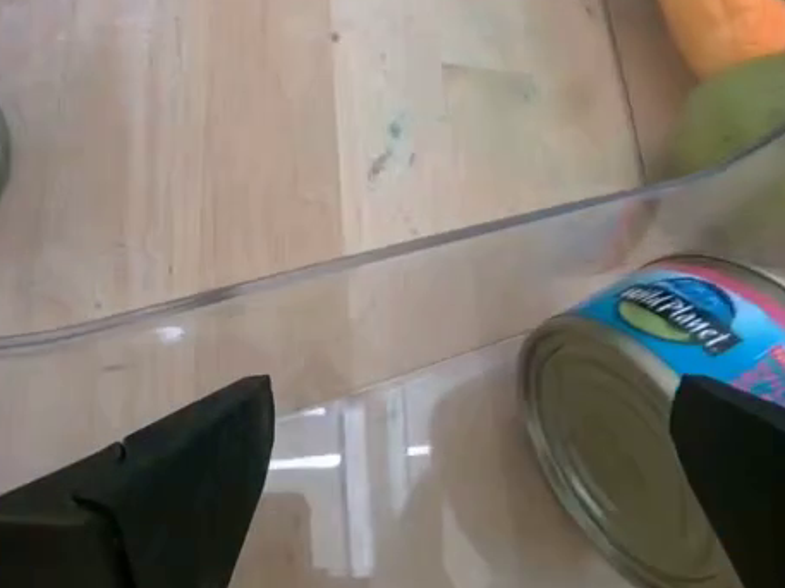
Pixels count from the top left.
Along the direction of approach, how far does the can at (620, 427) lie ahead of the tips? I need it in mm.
22 mm
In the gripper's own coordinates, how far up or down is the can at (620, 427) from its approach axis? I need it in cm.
down 2 cm
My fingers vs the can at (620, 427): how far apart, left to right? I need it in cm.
right 4 cm
